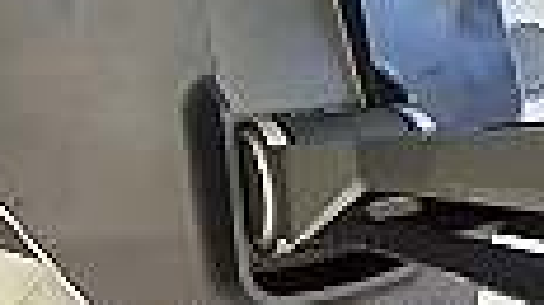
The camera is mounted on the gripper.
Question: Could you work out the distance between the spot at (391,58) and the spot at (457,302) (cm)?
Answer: 29.7

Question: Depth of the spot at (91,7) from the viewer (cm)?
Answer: 39.6

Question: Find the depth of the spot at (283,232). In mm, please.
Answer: 336

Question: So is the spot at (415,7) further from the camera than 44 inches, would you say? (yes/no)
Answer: No

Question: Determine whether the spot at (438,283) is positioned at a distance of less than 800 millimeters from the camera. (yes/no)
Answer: Yes

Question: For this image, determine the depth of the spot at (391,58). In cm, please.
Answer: 51.1

